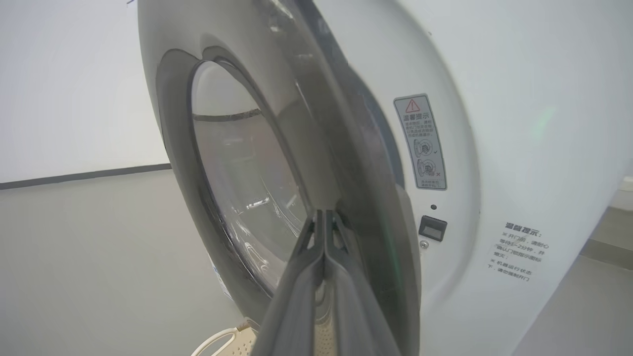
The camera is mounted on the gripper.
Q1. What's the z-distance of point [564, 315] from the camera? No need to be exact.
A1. 0.59 meters

